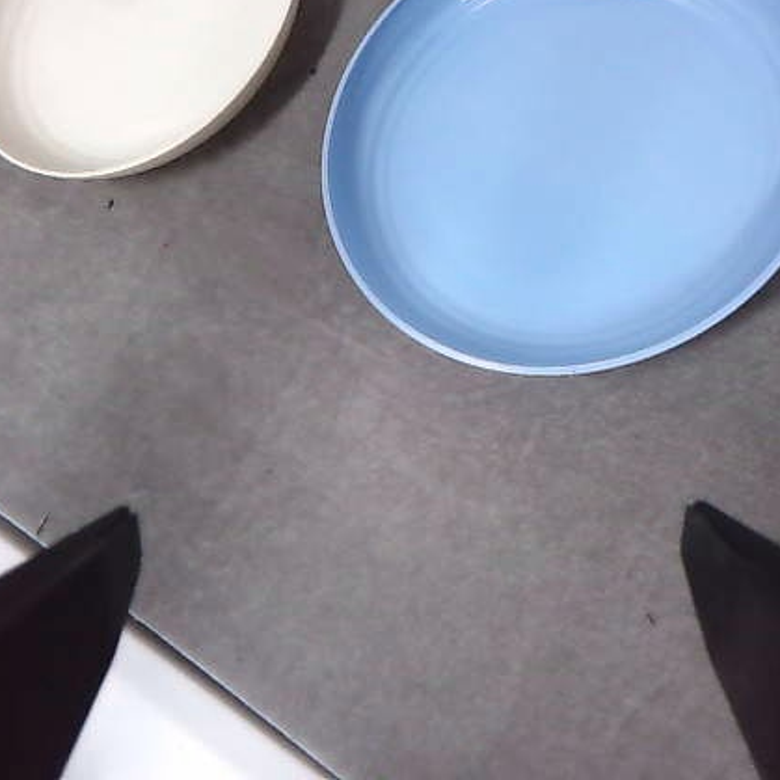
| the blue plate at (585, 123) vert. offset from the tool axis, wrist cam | up 1.0 inches |
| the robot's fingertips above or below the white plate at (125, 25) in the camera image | below |
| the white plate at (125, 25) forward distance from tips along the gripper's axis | 14.5 inches |
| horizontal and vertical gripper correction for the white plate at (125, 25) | left 5.9 inches, up 2.4 inches |
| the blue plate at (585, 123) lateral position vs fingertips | right 2.8 inches |
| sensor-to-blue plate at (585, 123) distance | 13.7 inches |
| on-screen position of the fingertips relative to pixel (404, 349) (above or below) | below |
